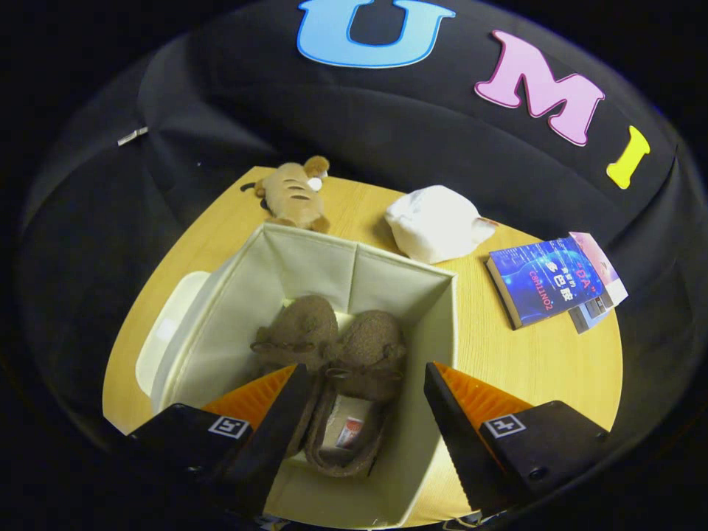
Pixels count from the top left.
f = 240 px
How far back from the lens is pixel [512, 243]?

492 millimeters

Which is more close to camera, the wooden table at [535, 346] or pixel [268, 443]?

pixel [268, 443]

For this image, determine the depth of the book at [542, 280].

356 millimeters

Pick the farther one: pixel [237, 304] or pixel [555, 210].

pixel [555, 210]

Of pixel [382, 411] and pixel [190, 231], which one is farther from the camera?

pixel [190, 231]

